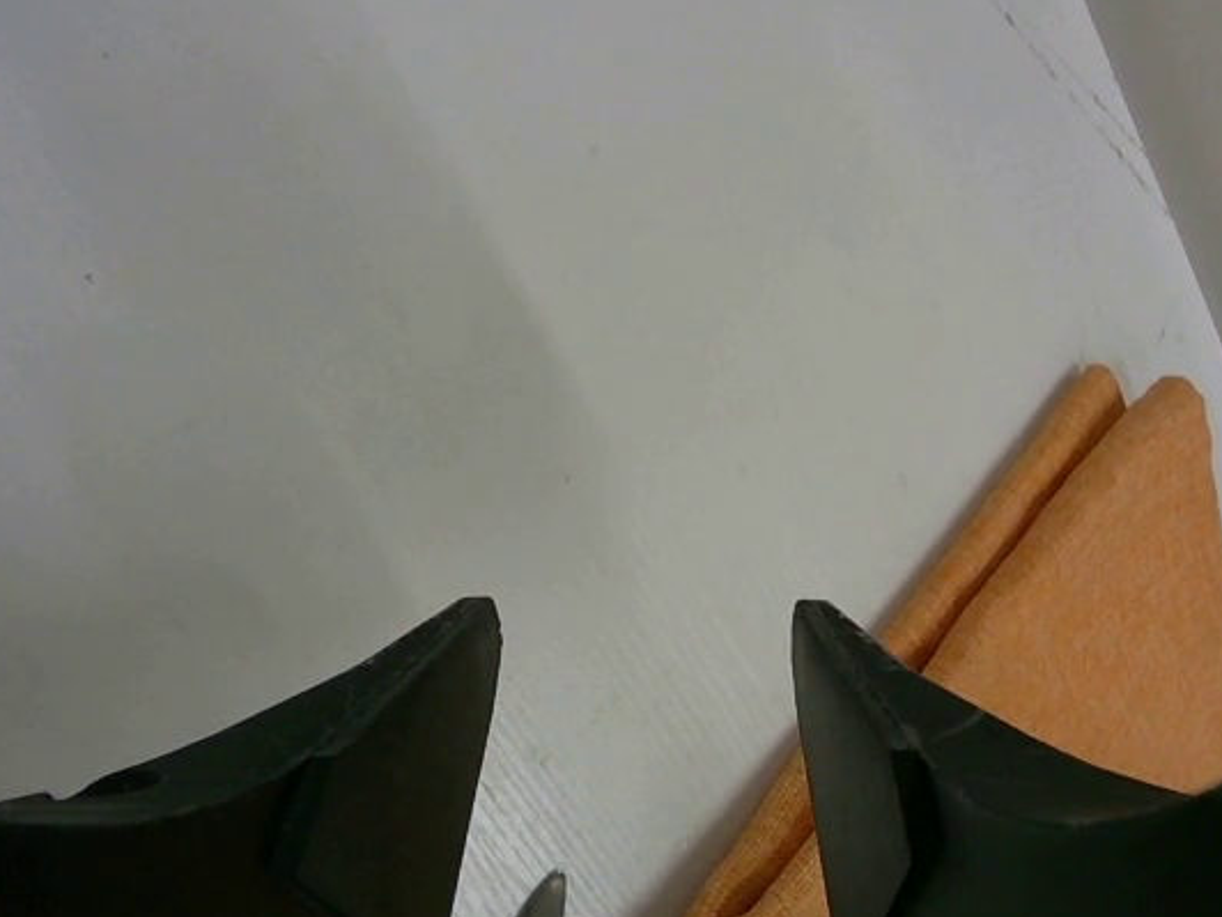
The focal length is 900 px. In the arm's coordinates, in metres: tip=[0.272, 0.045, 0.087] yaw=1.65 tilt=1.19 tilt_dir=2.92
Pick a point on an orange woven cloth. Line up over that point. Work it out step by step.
Orange woven cloth: pixel (1083, 612)
Where the gripper would land: (457, 645)
Error right in the picture ≈ 0.254 m
Error up in the picture ≈ 0.019 m
Picture right, in the arm's axes = (cos(yaw), sin(yaw)) = (cos(1.65), sin(1.65)) = (-0.079, 0.997)
Picture up, in the arm's axes = (-sin(yaw), cos(yaw)) = (-0.997, -0.079)
Move = error right × picture right + error up × picture up = 0.254 × (-0.079, 0.997) + 0.019 × (-0.997, -0.079) = (-0.039, 0.252) m
Target = tip + move = (0.272, 0.045) + (-0.039, 0.252) = (0.233, 0.297) m
Length of the move = √((-0.039)² + 0.252²) = 0.255 m
Lined up to begin with (within 0.02 m)? 0.255 ≥ 0.02, so no
